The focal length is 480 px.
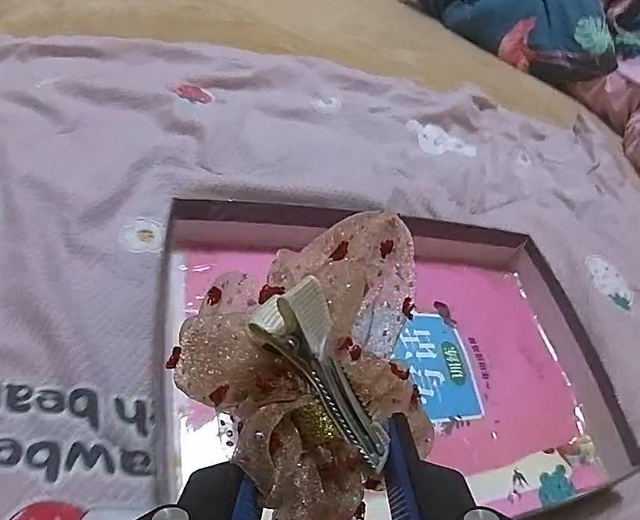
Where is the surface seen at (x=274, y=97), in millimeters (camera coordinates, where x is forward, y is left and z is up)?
(504, 50, 179)

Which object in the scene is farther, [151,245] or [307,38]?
[307,38]

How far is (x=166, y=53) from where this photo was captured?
523 mm

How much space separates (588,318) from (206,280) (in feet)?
1.074

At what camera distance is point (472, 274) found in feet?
1.293

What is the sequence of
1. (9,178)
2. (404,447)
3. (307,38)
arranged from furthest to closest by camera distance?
(307,38) → (9,178) → (404,447)

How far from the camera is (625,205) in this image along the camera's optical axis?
60.1 cm

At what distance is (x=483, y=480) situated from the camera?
10.16 inches

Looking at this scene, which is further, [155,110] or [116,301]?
[155,110]

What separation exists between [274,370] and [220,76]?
0.477 metres

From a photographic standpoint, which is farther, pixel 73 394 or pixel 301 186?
pixel 301 186

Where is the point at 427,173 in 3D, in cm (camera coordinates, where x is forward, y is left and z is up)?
(47.4, -10.8, 8.9)

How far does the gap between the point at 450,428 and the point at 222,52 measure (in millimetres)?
507

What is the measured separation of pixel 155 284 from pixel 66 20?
0.595 meters

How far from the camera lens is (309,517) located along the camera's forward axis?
10.1cm

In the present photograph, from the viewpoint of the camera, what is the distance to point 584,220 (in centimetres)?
51.3

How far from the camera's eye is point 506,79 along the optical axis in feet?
3.062

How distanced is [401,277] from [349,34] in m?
0.816

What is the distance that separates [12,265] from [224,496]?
25.9cm

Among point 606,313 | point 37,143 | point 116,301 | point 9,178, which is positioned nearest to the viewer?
point 116,301

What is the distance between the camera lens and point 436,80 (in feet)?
2.491

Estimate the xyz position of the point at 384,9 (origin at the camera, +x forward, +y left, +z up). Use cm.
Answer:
(109.4, -15.9, 63.9)

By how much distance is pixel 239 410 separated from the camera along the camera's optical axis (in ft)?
0.359
